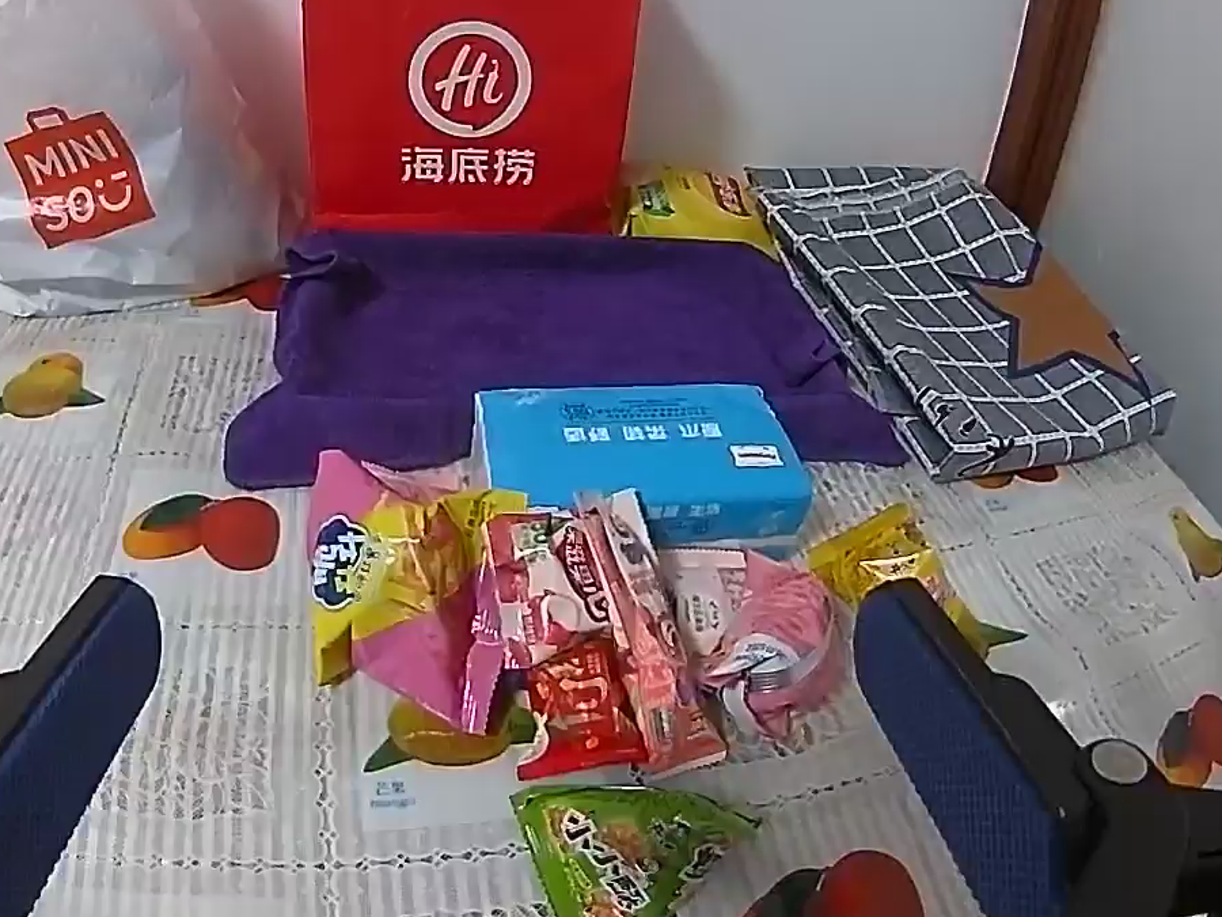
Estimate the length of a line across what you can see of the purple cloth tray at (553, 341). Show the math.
True span ≈ 34.9 cm
Edge pixels: (273, 362), (832, 341)
Apparent span = √((832 − 273)² + (362 − 341)²) = 559 px
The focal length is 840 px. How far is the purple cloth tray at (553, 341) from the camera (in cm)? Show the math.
Depth = focal length × true span ÷ apparent span = 840 × 34.9 ÷ 559 = 52.4 cm
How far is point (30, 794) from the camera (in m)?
0.068
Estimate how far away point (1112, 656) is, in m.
0.337
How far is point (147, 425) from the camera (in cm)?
46.1
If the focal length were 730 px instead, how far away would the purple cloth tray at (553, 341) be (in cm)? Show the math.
Depth = focal length × true span ÷ apparent span = 730 × 34.9 ÷ 559 = 45.6 cm
